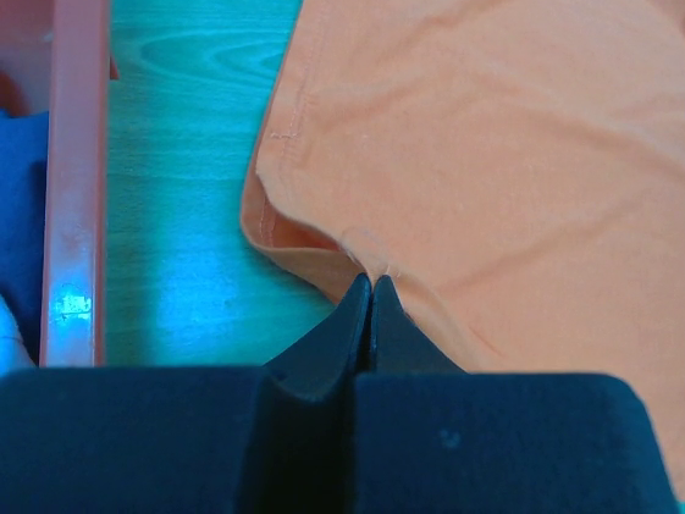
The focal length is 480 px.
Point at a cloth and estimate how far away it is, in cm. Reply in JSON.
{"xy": [22, 134], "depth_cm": 15.0}
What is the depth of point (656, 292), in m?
0.303
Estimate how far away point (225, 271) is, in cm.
21.8
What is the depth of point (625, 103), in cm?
33.3
